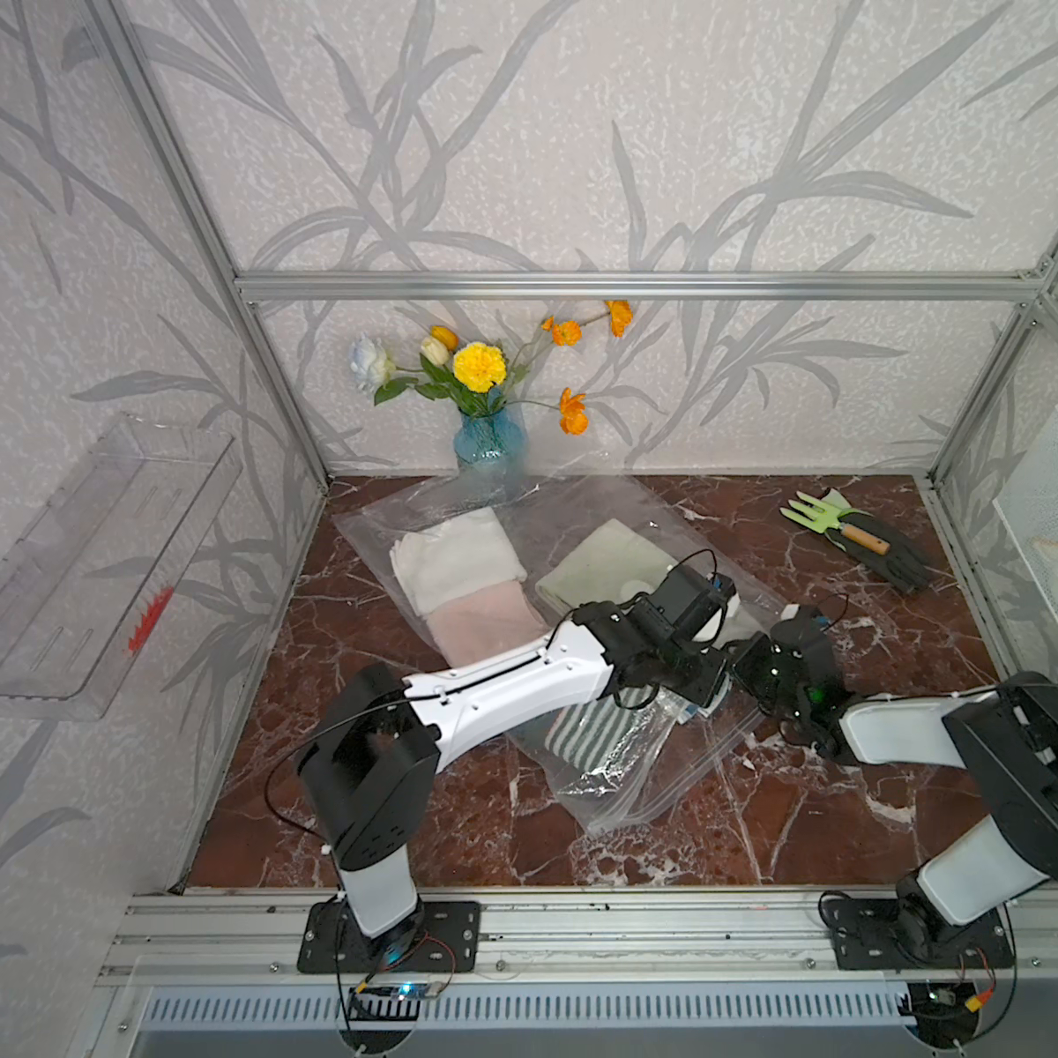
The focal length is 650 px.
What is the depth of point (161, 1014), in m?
0.707
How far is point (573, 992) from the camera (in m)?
0.719
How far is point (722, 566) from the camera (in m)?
1.058
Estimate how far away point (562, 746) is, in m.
0.860
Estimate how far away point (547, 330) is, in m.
0.918
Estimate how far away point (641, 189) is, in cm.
88.1
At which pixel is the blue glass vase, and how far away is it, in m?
(485, 447), 1.128 m
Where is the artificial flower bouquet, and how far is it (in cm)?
(476, 376), 92.3 cm
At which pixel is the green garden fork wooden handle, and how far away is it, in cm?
(853, 533), 112.2 cm
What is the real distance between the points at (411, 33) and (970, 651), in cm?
111.9
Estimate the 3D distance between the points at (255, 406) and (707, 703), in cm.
86.3
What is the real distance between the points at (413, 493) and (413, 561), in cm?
12.1
